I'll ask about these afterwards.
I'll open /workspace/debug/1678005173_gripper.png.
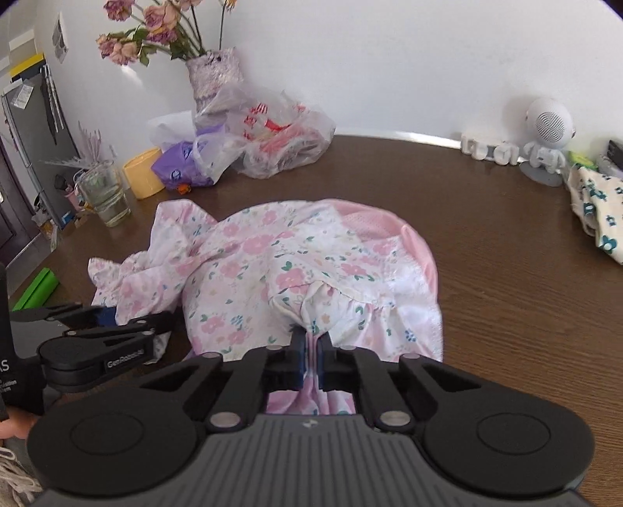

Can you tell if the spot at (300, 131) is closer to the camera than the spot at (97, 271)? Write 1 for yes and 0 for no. 0
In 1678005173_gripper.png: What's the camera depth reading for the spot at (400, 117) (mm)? 480
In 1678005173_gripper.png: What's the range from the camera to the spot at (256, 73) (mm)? 562
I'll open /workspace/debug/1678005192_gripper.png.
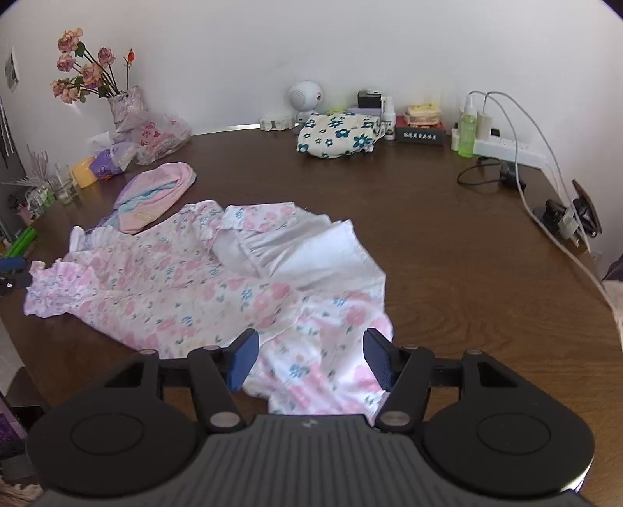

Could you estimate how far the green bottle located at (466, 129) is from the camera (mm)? 462
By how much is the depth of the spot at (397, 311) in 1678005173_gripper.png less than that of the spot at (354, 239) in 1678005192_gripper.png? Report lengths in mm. 146
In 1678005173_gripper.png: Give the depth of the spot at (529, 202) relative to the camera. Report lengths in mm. 301
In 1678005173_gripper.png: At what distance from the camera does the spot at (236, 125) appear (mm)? 511
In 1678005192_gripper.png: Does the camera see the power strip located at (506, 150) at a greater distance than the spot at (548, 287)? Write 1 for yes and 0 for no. 1
